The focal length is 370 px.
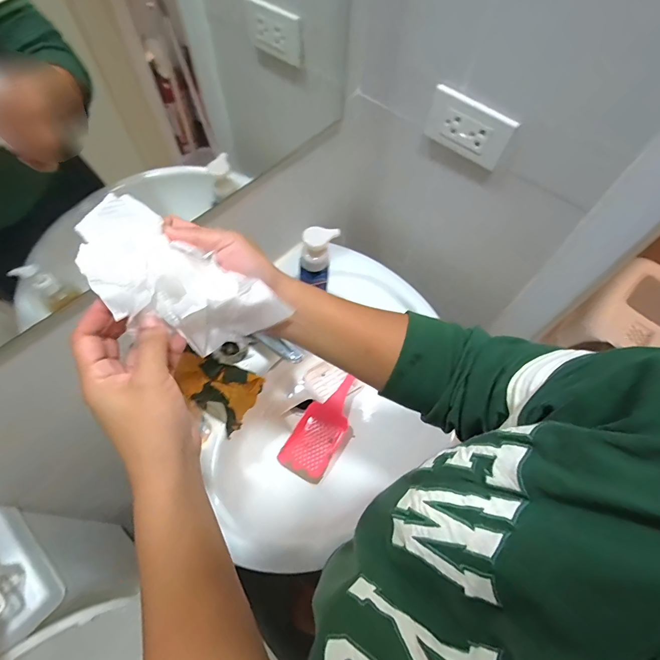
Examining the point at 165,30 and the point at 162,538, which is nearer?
the point at 162,538

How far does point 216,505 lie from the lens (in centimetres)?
55.0

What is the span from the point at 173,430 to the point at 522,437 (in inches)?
8.64

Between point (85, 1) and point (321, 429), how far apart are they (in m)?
1.422

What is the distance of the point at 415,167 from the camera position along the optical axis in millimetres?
614

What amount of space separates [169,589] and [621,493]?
257 mm

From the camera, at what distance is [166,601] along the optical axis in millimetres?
233

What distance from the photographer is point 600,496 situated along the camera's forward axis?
0.557 feet

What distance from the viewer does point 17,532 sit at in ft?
1.694

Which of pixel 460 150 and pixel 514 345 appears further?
pixel 460 150

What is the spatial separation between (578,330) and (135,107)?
1.739 m

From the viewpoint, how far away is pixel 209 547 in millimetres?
259

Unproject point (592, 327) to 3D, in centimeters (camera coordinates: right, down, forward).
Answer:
(79.7, -0.7, 113.2)

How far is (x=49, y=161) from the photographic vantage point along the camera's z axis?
43.0 cm

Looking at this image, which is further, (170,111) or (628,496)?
(170,111)

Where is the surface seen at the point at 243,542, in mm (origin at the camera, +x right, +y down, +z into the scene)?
(-122, 303, 530)

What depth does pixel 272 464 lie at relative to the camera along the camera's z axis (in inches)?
26.99

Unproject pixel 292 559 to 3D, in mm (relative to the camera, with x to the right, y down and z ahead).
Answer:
(-52, 321, 519)

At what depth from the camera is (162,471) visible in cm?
24.1

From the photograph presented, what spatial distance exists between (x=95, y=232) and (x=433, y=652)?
316 millimetres

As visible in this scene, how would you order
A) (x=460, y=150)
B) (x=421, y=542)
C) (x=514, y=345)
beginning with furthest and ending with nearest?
(x=460, y=150) > (x=514, y=345) > (x=421, y=542)

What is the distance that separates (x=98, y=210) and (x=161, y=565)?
0.234 m

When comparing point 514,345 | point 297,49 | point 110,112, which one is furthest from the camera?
point 110,112
